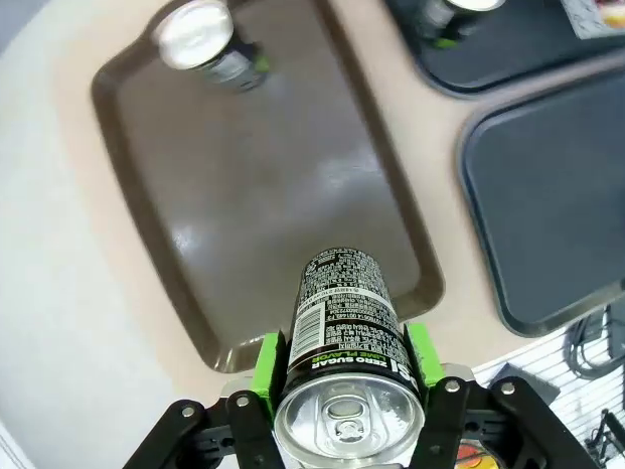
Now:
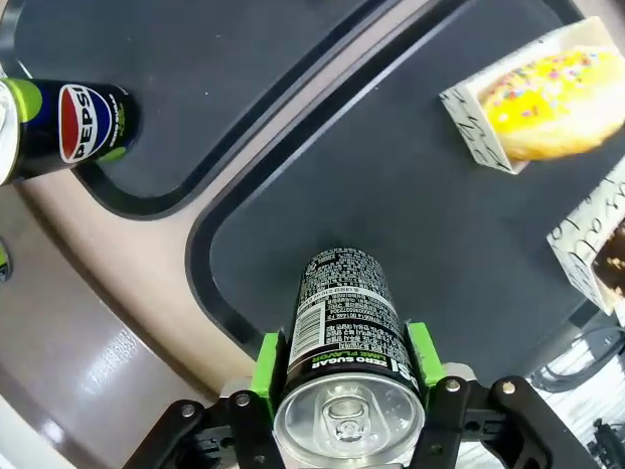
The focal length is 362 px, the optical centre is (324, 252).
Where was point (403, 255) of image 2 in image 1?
[571, 188]
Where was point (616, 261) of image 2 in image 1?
out of view
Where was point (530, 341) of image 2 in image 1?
[612, 282]
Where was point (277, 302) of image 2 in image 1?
[496, 189]
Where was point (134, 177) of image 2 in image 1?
[436, 68]
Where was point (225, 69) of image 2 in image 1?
[516, 41]
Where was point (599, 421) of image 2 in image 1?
[606, 410]
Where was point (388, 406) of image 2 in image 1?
moved
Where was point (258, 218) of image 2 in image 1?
[507, 130]
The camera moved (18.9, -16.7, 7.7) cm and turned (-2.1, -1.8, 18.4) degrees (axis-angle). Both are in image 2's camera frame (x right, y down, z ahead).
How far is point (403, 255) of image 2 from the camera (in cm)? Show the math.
In image 1: (571, 188)
Lens distortion: too large to triangulate
Depth by eye ≈ 24.2 cm
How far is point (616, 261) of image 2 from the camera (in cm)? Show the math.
In image 1: out of view, so can't triangulate
Depth by eye ≈ 18.0 cm
